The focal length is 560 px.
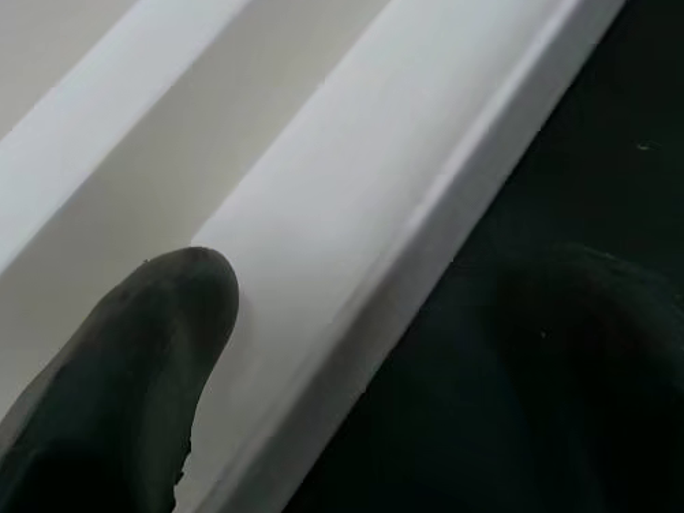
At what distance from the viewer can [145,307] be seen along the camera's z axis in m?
0.073

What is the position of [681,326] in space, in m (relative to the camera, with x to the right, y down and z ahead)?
(0.042, 0.009, 0.069)

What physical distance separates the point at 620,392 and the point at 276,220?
3.54 inches

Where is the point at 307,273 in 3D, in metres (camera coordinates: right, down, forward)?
(-0.008, 0.004, 0.122)

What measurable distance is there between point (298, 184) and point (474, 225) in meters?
0.049

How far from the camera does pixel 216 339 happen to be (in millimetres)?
84

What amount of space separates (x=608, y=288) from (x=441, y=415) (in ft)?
0.134

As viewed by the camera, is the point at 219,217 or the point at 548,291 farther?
the point at 219,217

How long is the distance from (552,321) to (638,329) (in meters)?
0.014

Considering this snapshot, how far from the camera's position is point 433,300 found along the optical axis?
0.116 metres

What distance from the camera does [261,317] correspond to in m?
0.114

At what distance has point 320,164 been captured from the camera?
0.146 metres

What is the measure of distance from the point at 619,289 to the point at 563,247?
0.094 feet

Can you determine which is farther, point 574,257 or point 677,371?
point 574,257

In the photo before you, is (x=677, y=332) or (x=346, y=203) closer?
(x=677, y=332)

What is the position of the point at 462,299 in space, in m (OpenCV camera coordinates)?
(0.024, 0.009, 0.113)

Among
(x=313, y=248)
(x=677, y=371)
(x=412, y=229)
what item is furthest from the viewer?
(x=313, y=248)

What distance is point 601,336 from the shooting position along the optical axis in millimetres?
73

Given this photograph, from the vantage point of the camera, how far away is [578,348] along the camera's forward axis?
0.076 m

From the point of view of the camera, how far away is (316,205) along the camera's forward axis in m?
0.138

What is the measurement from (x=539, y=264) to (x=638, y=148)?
0.040 meters

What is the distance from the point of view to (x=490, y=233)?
0.377ft

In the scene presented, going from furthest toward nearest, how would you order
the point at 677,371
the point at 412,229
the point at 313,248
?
the point at 313,248 > the point at 412,229 > the point at 677,371
